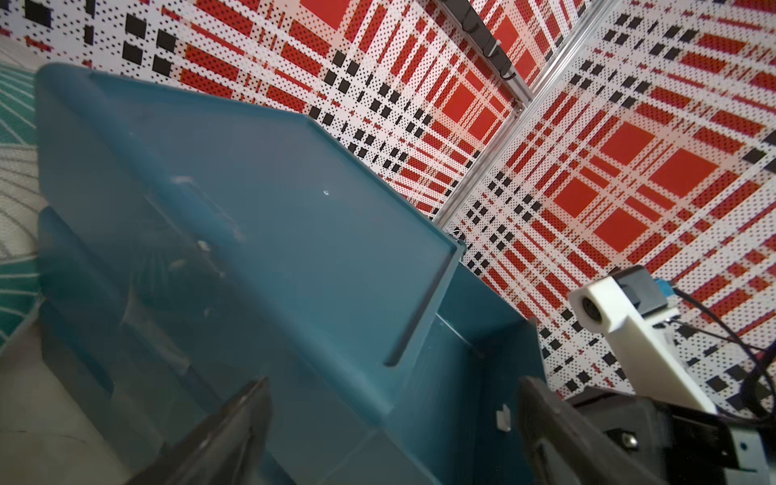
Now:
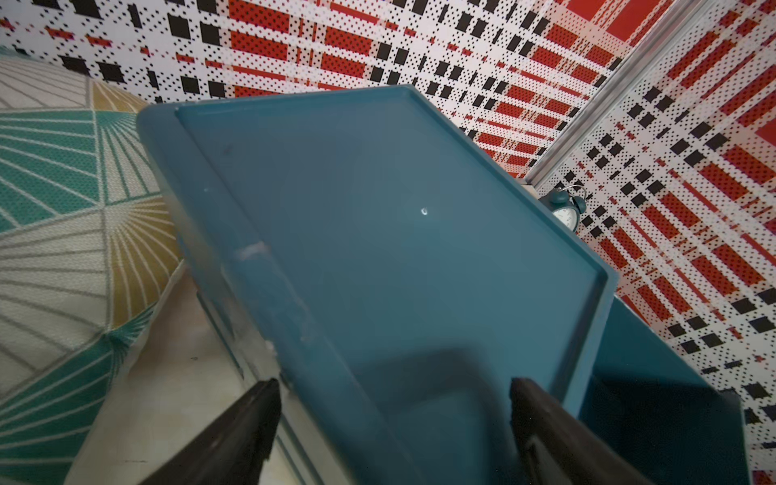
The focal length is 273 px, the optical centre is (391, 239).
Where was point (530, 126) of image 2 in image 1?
[426, 190]
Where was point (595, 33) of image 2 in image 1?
[461, 131]
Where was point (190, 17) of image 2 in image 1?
[146, 49]
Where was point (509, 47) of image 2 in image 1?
[407, 129]
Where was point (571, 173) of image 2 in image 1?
[457, 229]
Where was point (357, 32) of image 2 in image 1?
[294, 94]
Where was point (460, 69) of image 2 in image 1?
[372, 138]
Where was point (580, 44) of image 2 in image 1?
[453, 137]
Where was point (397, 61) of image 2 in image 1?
[324, 122]
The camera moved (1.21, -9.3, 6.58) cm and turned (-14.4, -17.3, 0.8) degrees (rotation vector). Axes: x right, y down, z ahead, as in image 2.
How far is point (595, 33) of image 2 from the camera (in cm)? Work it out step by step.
Match in image 1: (461, 131)
Lens distortion: small, but non-square pixels can throw off triangulation
Depth ≈ 49.4 cm
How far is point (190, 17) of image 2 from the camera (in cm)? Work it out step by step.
Match in image 1: (146, 49)
Lens distortion: small, but non-square pixels can throw off triangulation
Depth ≈ 32.0 cm
